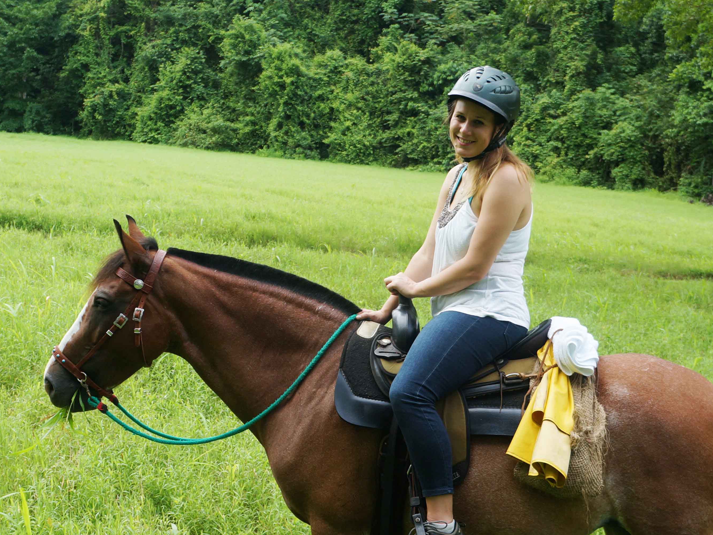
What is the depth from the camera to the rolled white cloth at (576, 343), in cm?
305.9
